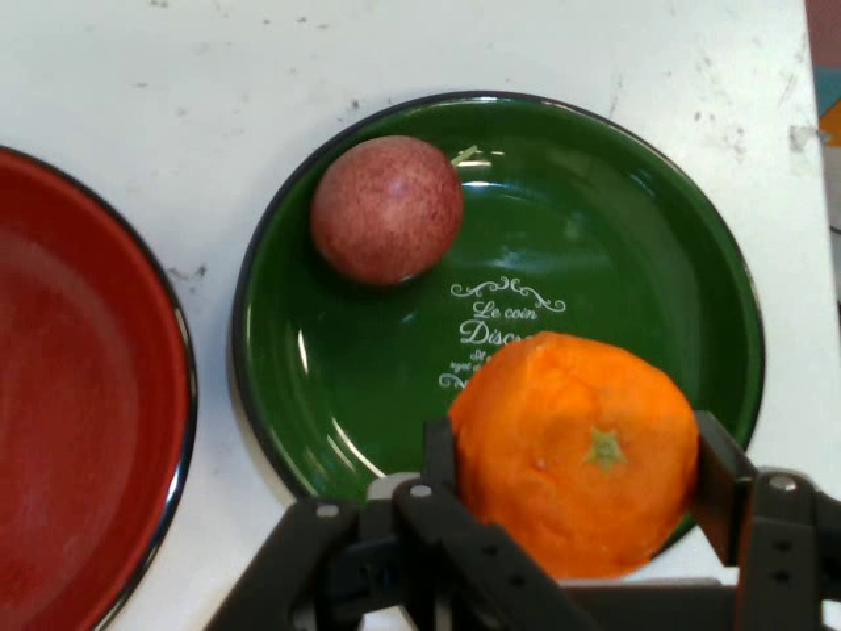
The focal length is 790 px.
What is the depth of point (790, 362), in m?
0.373
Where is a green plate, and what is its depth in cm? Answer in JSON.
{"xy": [356, 381], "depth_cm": 34.6}
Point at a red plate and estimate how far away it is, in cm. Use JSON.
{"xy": [66, 396], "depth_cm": 33.0}
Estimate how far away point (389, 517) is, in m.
0.136
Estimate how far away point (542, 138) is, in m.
0.377
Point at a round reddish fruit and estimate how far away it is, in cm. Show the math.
Location: (388, 209)
Endpoints: (310, 210), (461, 210)
Size in the image = 461 − 310 = 151 px
True size ≈ 6.3 cm
Depth = focal length × true size / size in the image = 790 × 6.3 / 151 = 33.0 cm
